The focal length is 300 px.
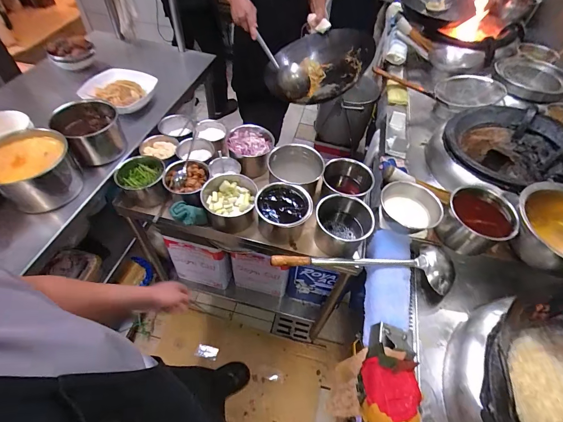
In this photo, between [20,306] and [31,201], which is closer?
[20,306]

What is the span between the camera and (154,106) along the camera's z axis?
1.022 metres

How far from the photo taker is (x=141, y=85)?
1.061 m

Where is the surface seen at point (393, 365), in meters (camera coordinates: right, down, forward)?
(0.238, 0.329, 0.633)

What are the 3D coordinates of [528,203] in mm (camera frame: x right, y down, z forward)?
(682, -20, 823)

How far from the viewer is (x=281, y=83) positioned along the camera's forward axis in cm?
110.3

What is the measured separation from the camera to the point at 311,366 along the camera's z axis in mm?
1328

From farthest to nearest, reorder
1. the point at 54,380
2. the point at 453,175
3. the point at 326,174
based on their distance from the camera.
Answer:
the point at 453,175
the point at 326,174
the point at 54,380

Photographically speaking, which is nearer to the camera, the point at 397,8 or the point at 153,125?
the point at 153,125

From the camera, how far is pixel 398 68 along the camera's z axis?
144.2 centimetres

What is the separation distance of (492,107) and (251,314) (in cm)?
136.1

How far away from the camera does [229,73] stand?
6.829 ft

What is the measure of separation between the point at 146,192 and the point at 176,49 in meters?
0.863

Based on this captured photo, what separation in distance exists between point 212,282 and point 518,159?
4.428 ft

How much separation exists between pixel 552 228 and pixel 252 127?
92.1cm

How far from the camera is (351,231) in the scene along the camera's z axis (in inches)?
34.95

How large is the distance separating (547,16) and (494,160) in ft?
3.445

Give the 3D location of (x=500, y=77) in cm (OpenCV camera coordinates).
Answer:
(97.8, -59.9, 133.6)

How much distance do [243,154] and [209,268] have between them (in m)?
0.499

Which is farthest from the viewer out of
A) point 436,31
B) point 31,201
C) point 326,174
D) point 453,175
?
point 436,31

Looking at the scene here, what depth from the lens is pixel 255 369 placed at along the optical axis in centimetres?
132.3

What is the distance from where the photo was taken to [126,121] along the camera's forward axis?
0.999 meters

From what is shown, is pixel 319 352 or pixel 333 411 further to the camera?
pixel 319 352
